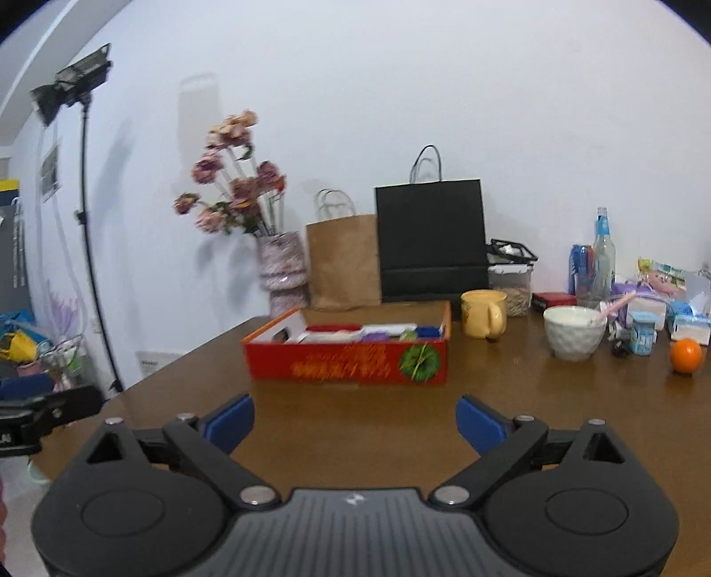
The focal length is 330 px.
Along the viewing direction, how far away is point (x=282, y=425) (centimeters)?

39.9

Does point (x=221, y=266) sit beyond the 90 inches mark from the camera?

No.

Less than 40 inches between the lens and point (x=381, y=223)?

Yes.

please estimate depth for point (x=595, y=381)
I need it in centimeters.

38.4

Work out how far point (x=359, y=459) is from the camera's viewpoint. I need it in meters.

0.322

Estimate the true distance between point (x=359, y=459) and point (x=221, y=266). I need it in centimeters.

89.7

